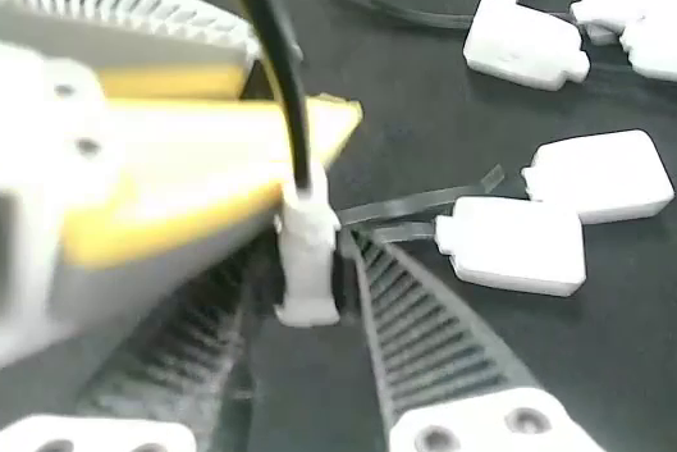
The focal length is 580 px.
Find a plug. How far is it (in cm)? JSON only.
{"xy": [305, 238], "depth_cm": 11.6}
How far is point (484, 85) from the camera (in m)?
0.29
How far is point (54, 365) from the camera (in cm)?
23.5
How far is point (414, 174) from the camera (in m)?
0.27
